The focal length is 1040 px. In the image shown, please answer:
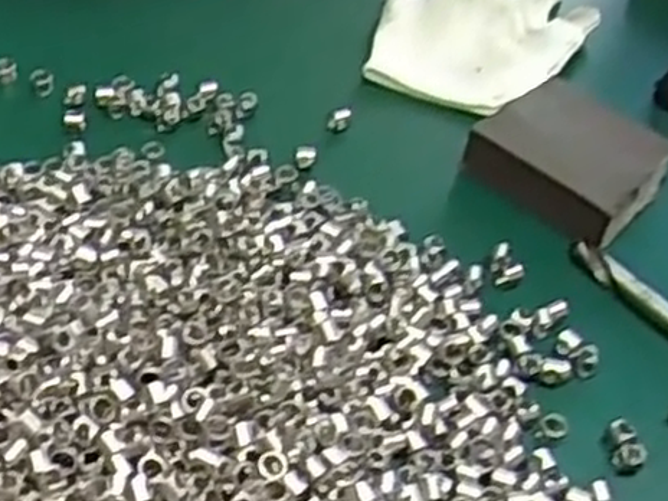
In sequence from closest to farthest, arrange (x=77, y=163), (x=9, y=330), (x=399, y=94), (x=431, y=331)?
(x=9, y=330) → (x=431, y=331) → (x=77, y=163) → (x=399, y=94)

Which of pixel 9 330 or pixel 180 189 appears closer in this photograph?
pixel 9 330

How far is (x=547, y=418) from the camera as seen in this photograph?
0.411 metres

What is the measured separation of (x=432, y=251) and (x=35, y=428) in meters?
0.198

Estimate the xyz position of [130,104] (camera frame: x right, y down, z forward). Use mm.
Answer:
(-104, -74, 525)

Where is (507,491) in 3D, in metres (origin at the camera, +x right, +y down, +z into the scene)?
(0.064, 0.089, 0.382)

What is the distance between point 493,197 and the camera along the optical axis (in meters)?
0.505

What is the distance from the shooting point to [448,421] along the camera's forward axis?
0.401 metres

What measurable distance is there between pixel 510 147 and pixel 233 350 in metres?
0.181

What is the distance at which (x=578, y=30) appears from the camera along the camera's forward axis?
59.9 centimetres

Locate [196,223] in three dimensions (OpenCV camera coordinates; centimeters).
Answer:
(-6.0, -1.2, 44.8)

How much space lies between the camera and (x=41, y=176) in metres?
0.472

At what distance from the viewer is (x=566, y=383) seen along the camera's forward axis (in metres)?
0.435

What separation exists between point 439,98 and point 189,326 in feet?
0.726

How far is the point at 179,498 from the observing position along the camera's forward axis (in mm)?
347

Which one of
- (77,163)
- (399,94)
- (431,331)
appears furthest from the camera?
(399,94)

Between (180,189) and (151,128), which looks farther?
(151,128)

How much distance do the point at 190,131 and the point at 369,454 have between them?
21.8cm

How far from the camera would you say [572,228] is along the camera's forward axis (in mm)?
485

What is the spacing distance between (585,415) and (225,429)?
15.0cm

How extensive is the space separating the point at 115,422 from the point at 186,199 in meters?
0.130

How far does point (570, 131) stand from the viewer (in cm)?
50.4

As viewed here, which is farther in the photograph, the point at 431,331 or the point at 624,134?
the point at 624,134
